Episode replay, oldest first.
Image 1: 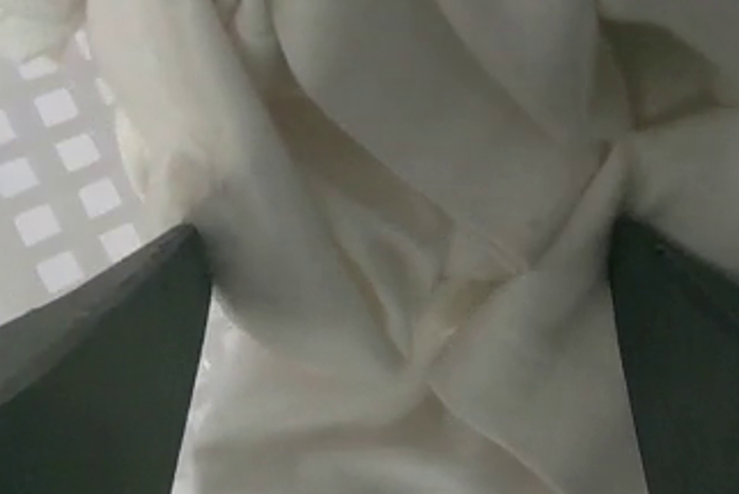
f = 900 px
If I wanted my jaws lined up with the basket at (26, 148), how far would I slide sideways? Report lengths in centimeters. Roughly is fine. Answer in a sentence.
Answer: The TCP must translate sideways to align with the basket at (26, 148), by 8 centimetres to the left.
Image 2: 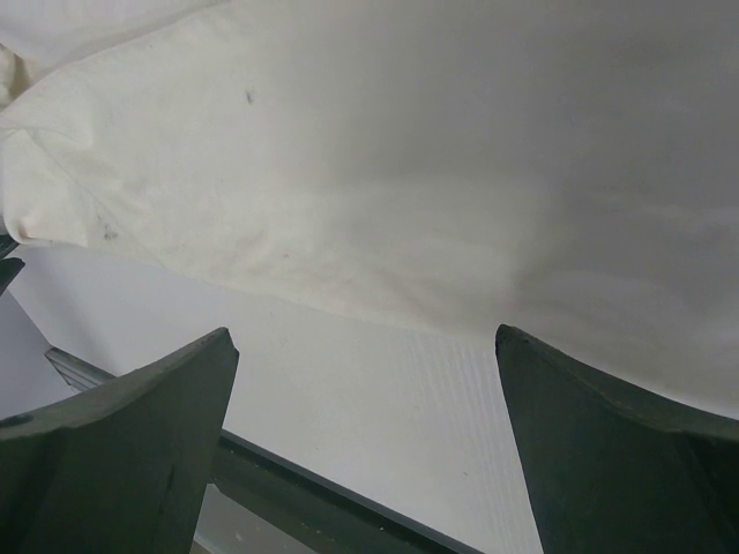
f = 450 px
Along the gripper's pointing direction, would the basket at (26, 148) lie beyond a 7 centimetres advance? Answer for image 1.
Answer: No.
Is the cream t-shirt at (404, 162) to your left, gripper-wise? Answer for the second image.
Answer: No.
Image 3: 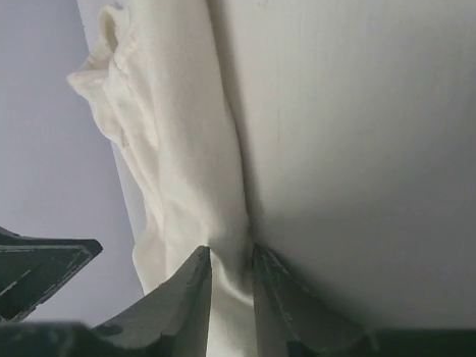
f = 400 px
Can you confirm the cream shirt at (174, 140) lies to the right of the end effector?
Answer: No.
